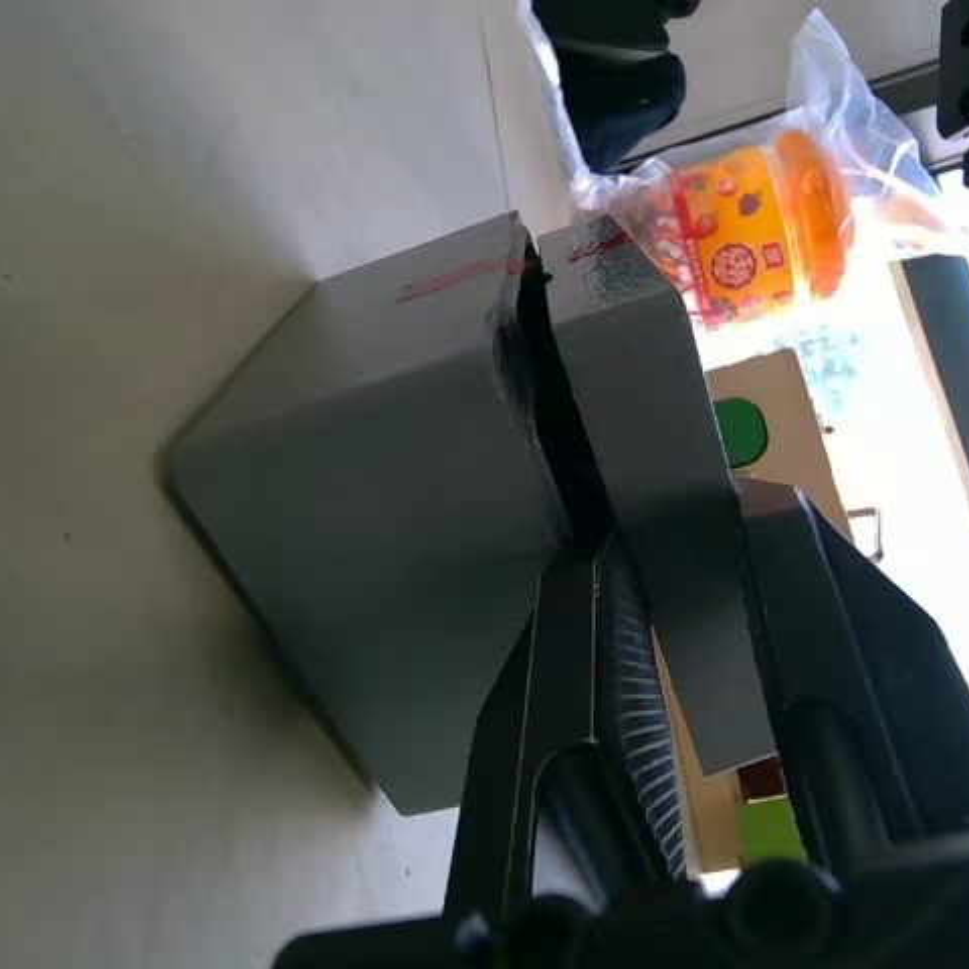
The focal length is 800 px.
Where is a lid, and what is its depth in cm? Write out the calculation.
Location: (644, 487)
Edge pixels: (614, 510), (729, 472)
Size in the image = √((729 − 614)² + (510 − 472)²) = 121 px
Physical size ≈ 1.4 cm
Depth = focal length × physical size ÷ size in the image = 800 × 1.4 ÷ 121 = 9.3 cm
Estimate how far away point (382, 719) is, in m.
0.106
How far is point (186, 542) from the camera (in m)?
0.093
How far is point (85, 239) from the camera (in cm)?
9.0
